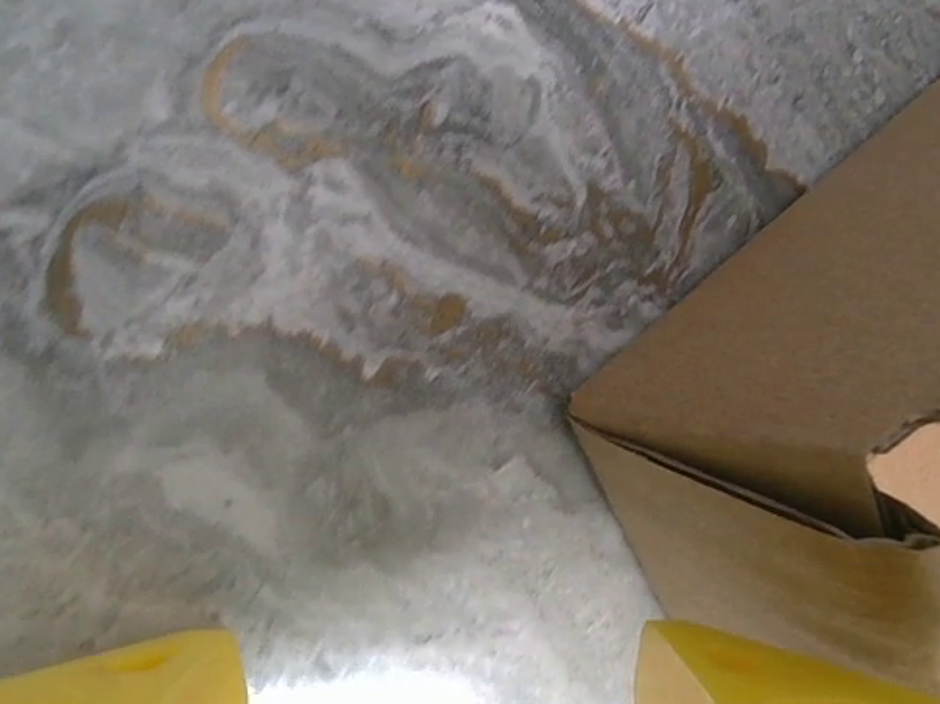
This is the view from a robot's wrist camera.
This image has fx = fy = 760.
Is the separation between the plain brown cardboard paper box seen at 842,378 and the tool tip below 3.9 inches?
yes

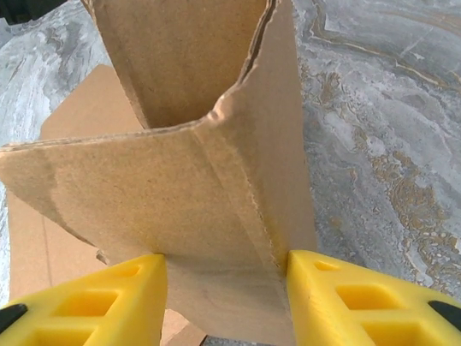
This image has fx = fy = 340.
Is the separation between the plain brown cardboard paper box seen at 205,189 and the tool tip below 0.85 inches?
no

